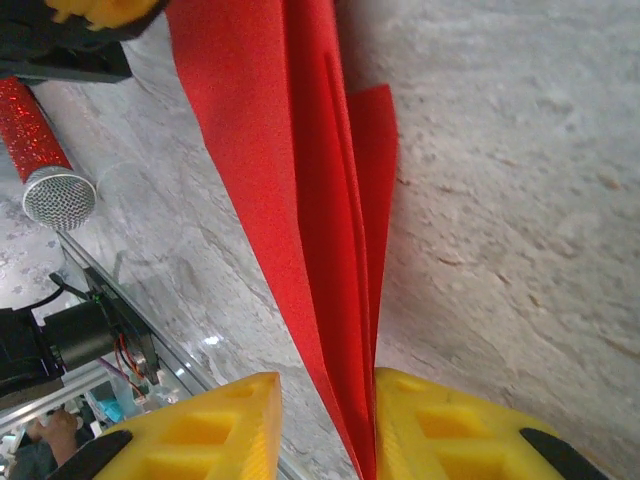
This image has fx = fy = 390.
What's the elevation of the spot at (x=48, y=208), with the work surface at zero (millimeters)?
38
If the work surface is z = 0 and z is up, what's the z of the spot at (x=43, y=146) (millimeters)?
20
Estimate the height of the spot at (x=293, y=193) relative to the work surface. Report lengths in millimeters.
18
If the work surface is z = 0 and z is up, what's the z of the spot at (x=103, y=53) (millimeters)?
26
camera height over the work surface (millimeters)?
74
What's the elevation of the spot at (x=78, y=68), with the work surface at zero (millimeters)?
37
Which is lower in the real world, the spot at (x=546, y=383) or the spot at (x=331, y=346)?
spot at (x=546, y=383)
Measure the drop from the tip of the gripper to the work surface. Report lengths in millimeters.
28
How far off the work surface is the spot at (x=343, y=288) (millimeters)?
19
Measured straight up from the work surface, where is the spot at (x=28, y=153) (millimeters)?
33
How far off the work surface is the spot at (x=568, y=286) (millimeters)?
0
